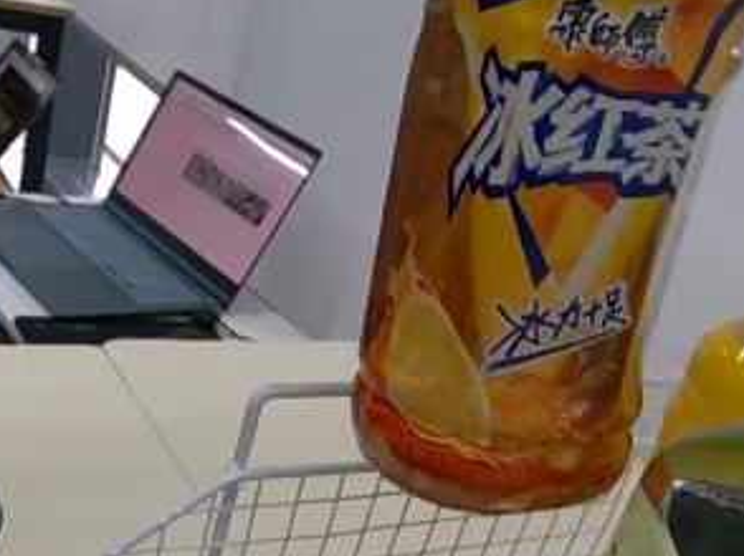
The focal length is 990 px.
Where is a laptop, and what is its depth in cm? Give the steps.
Location: (211, 183)
Edge pixels: (30, 294), (297, 138)
Span in pixels = sqrt((297 - 30)^2 + (294 - 138)^2) = 309 px
Real span ≈ 36.6 cm
Depth = focal length * real span / span in pixels = 990 * 36.6 / 309 = 117.3 cm
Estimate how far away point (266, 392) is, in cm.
25.0
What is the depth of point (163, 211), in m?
1.279
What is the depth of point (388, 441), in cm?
20.4
